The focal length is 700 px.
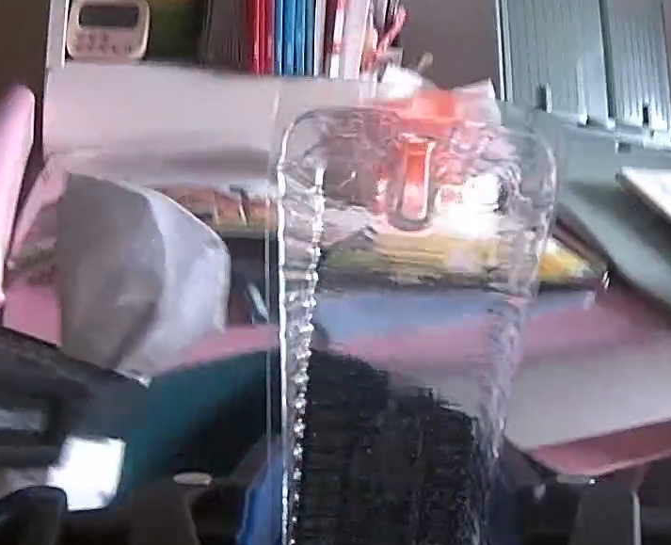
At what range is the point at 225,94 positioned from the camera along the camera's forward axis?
2.089 feet

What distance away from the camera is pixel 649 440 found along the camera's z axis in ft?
3.956

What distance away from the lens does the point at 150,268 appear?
0.176m

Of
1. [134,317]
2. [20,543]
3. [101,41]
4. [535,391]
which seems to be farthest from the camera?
[101,41]

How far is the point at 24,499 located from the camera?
87mm

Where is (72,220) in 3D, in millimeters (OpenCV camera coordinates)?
(-76, -15, 192)

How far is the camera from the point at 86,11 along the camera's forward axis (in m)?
0.590

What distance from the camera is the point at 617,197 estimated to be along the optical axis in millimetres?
609

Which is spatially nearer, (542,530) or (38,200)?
(542,530)

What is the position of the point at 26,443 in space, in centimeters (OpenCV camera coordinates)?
(-5.6, 3.0, 11.4)

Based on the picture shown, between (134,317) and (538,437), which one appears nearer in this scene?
(134,317)

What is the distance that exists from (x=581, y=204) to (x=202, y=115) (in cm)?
35.2

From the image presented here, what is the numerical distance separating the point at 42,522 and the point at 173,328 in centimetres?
9.7

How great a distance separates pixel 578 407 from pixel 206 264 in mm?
347

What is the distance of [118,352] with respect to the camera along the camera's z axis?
6.84 inches

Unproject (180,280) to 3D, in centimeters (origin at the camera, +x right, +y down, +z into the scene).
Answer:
(-4.0, 0.2, 17.7)

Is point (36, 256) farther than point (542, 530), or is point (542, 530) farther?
point (36, 256)

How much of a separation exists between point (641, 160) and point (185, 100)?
52.1 centimetres

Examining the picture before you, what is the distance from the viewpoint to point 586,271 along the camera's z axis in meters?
0.456

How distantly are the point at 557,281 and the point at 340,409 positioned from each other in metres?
0.357

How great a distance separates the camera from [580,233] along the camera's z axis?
0.536 m

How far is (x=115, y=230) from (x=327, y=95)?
20.25 inches

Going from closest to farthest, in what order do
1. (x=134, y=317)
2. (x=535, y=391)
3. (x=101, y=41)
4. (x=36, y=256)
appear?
1. (x=134, y=317)
2. (x=36, y=256)
3. (x=535, y=391)
4. (x=101, y=41)
